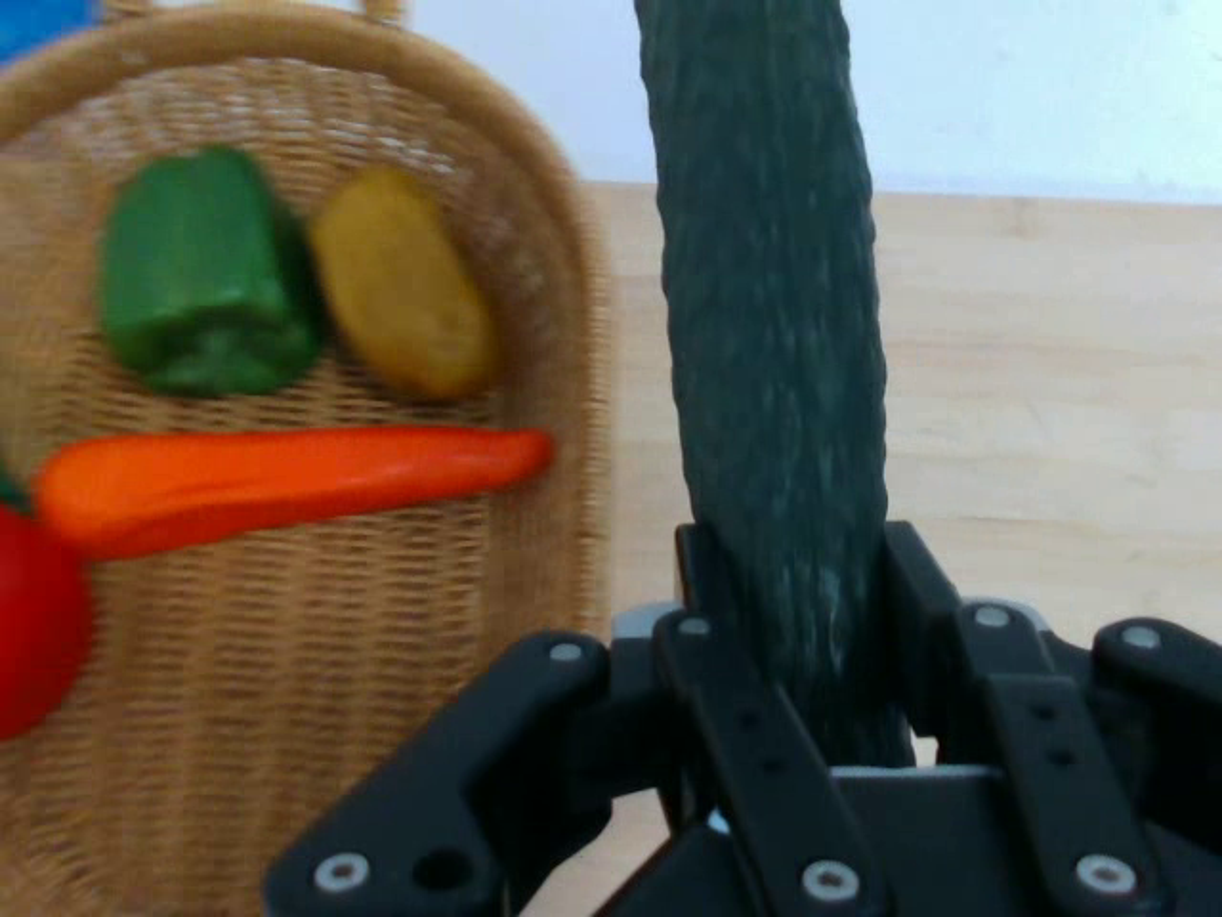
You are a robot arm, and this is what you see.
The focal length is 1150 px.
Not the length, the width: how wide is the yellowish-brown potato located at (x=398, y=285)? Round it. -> 5 cm
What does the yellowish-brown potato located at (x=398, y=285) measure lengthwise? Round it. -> 9 cm
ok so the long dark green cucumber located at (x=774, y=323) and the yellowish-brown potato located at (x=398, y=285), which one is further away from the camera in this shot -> the yellowish-brown potato
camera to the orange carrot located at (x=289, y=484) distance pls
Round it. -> 41 cm
